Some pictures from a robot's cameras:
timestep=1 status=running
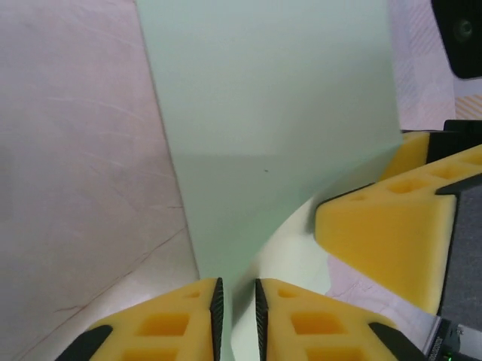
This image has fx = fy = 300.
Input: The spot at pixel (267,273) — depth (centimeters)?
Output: roughly 14.1 cm
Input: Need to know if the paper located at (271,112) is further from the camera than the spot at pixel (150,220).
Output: yes
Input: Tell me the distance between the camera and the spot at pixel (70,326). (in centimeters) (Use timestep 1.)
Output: roughly 8.9 cm
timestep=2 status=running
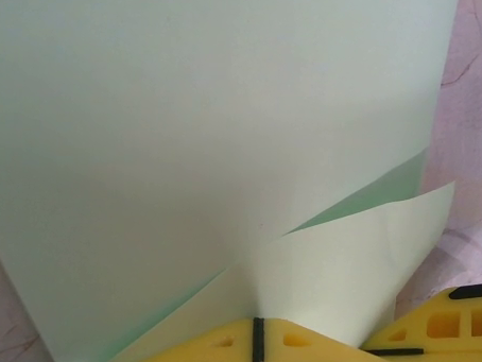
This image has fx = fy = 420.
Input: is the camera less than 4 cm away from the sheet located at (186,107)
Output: no
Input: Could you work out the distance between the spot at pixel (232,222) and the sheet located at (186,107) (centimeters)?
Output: roughly 2.5 cm
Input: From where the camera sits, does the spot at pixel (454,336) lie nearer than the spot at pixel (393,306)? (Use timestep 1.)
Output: no
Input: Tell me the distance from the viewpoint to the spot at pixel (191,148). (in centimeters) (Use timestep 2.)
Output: roughly 6.7 cm
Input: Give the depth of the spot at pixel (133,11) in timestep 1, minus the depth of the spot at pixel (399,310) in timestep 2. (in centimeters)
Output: -4.4 cm
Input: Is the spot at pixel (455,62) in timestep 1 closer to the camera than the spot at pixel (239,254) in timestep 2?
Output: no
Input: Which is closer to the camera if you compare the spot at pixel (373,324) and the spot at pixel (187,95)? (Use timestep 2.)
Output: the spot at pixel (187,95)
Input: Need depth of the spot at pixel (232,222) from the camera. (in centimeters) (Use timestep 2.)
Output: roughly 7.9 cm
